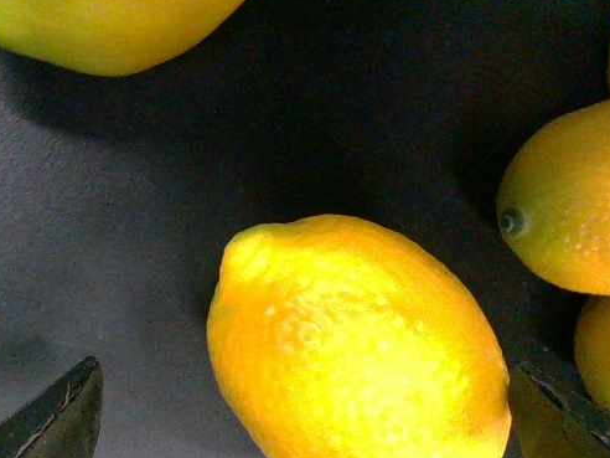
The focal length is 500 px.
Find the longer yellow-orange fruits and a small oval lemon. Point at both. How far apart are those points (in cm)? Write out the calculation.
Longer yellow-orange fruits: at (593, 194), depth ~ 13.3 cm
Small oval lemon: at (356, 363), depth ~ 9.4 cm
Gap in the image plane ~ 8.1 cm
Depth gap = 13.3 - 9.4 = 3.9 cm
Distance = sqrt(gap in the image plane**2 + depth gap**2) = sqrt(8.1**2 + 3.9**2) = 9.0 cm
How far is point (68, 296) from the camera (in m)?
0.125
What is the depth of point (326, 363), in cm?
9.4
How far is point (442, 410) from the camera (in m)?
0.096
